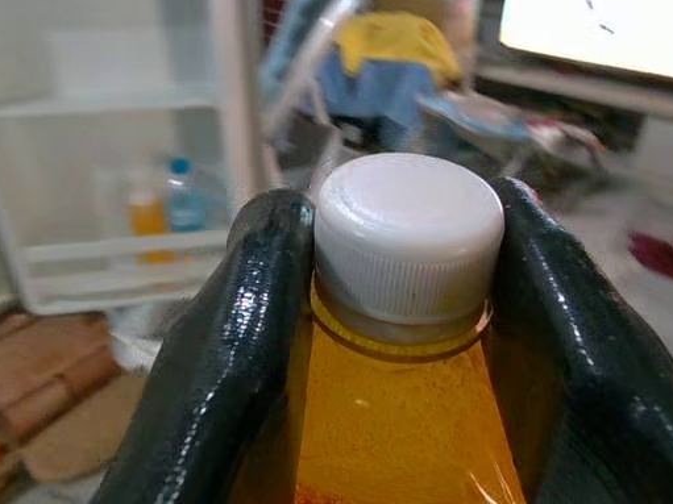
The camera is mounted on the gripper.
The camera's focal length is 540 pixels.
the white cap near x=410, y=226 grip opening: 26 mm
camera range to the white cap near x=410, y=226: 72 mm
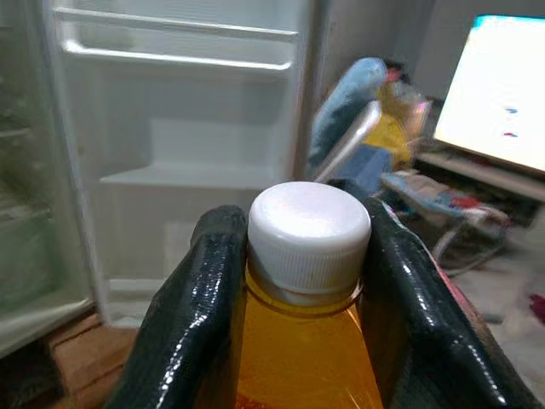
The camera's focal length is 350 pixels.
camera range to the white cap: 72 mm
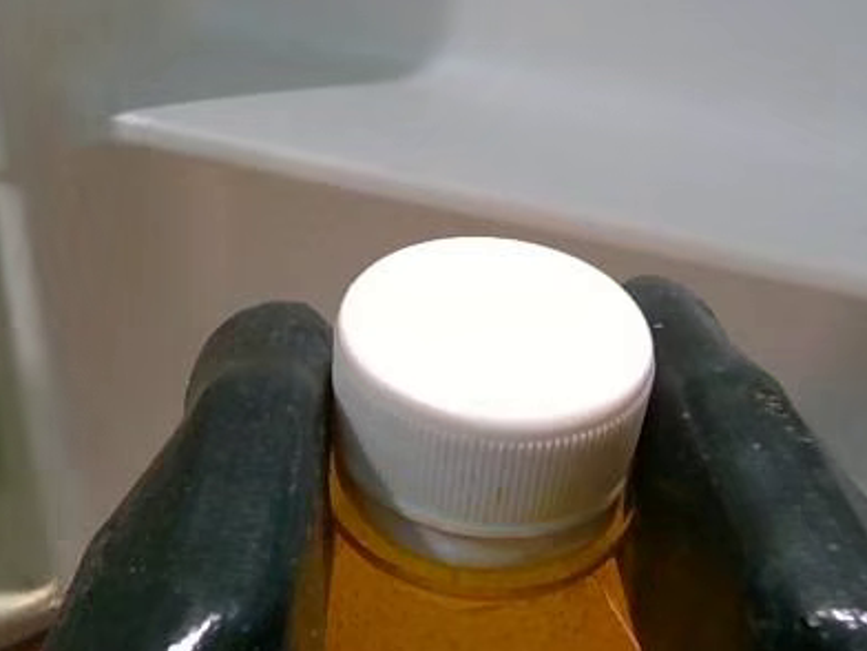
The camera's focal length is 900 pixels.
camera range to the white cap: 73 mm
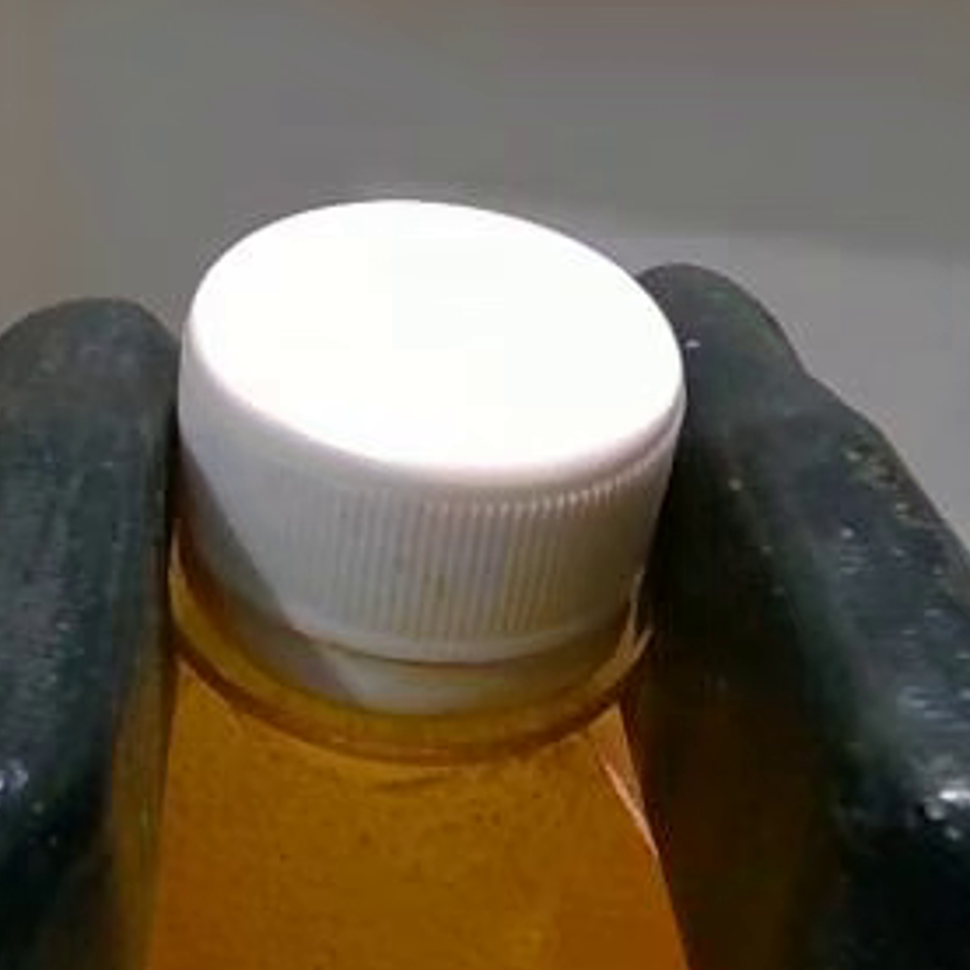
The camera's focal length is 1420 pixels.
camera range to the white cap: 74 mm
